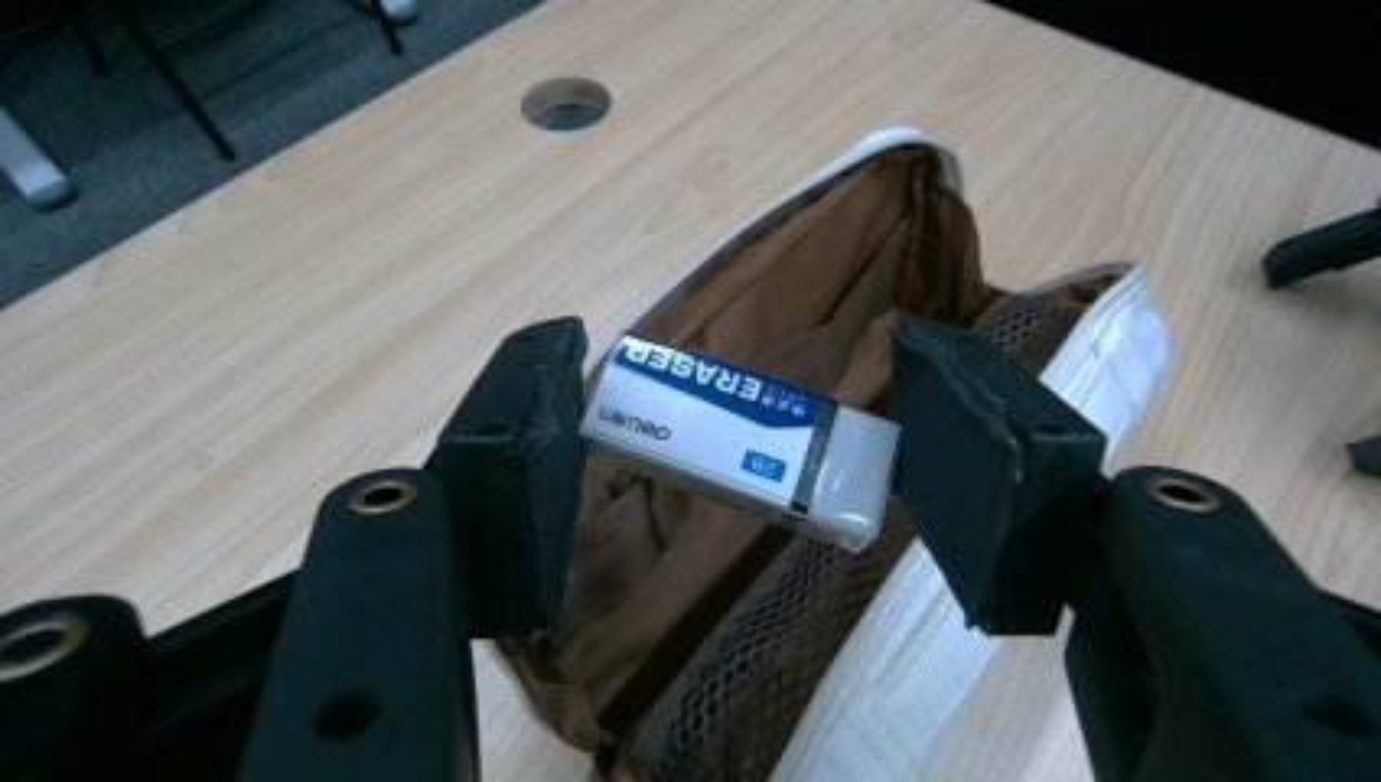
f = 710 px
How long is the eraser at pixel <711, 428> at its longest point?
(a) 9 centimeters (b) 41 centimeters (c) 19 centimeters (d) 4 centimeters
d
Depth of the eraser at pixel <711, 428> from the viewer?
(a) 19 centimeters (b) 9 centimeters (c) 42 centimeters
b
